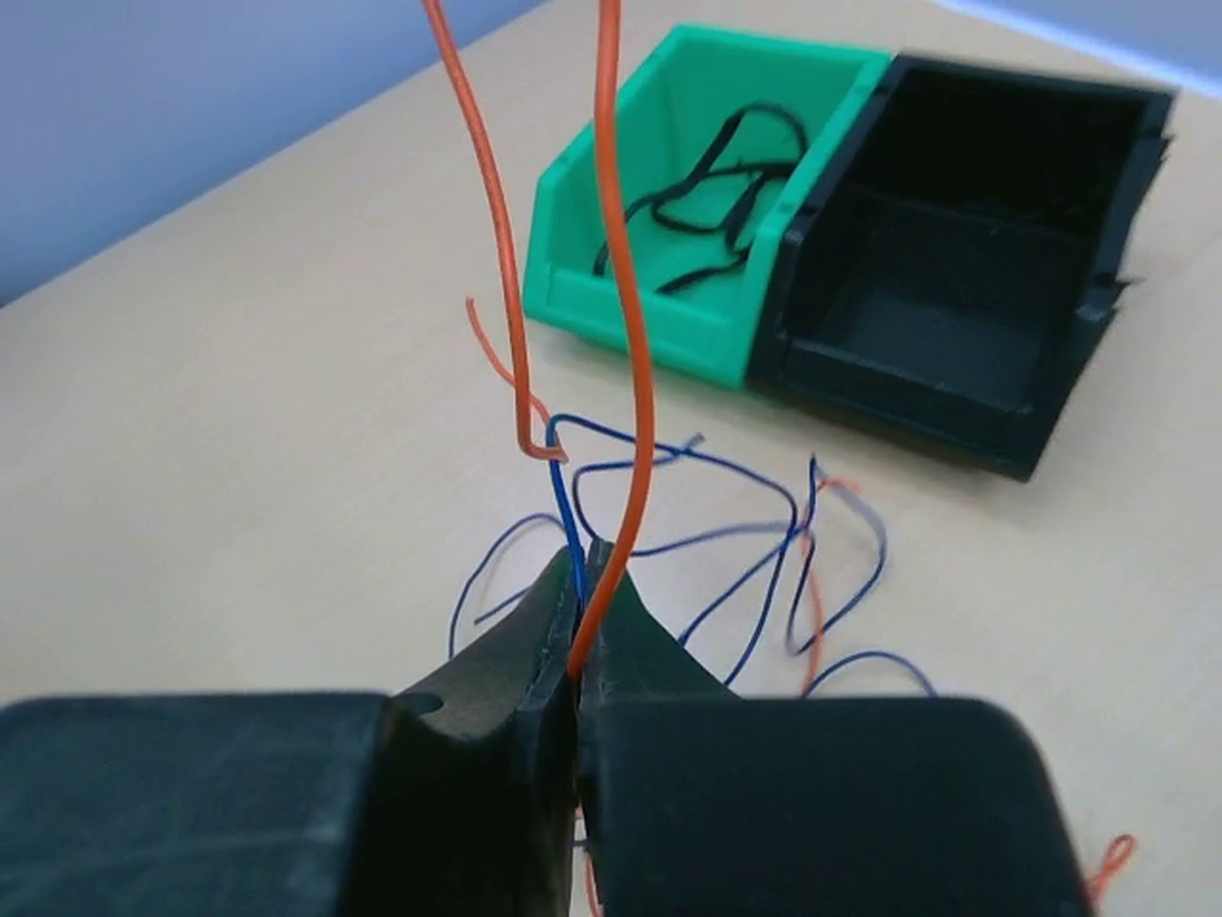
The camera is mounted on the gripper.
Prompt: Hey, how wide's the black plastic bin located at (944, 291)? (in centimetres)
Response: Approximately 12.1 cm.

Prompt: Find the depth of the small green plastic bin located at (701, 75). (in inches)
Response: The depth is 16.3 in.

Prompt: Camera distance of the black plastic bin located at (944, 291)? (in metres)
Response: Around 0.373 m.

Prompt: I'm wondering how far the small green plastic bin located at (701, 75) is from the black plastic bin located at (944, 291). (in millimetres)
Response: Somewhere around 178 mm.

